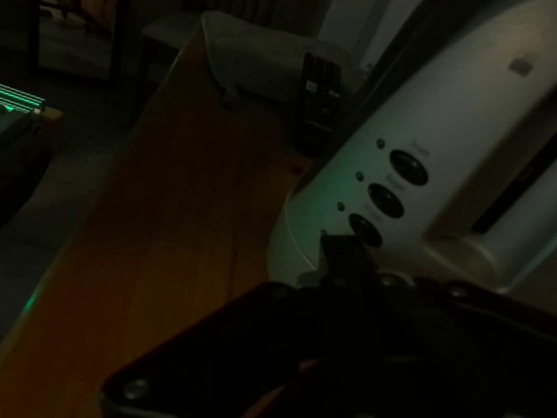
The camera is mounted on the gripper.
Tell me how far into the scene the black remote at <320, 98> sits, measured from the camera. Answer in mm. Leave out the unit.
Answer: 397
Tell me how far into the scene the surface at <25, 377> sits, measured from the camera. Answer in mm. Leave out the unit.
Answer: 151
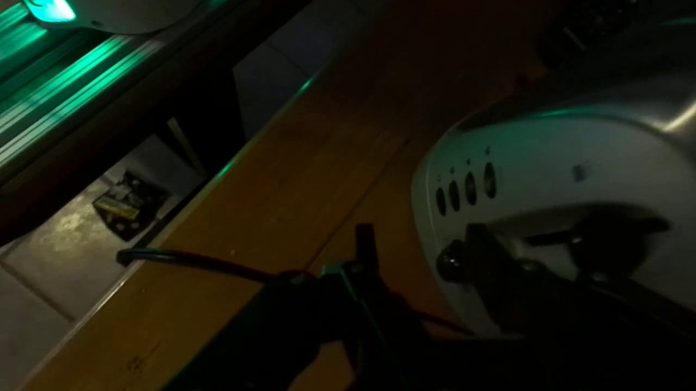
Tell me how far into the scene the dark lever at <609, 245> sits, measured from the camera. Answer in mm. Leave out the unit.
Answer: 138
Tell me how far into the scene the surface at <302, 220> sits, measured from the camera. Answer in mm. Leave out the unit.
Answer: 271
